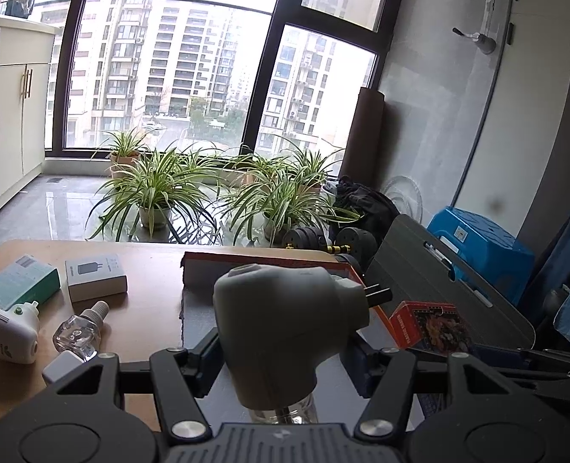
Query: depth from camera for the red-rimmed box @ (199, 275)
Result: approx. 386 millimetres
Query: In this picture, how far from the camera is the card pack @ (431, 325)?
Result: approx. 181 millimetres
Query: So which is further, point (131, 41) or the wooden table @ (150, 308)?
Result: point (131, 41)
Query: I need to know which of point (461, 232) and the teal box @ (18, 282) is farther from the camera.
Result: point (461, 232)
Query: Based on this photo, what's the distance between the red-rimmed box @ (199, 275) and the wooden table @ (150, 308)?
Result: approx. 76 millimetres
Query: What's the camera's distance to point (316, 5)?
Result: approx. 1563 millimetres
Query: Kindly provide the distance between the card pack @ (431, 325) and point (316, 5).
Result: approx. 1997 millimetres
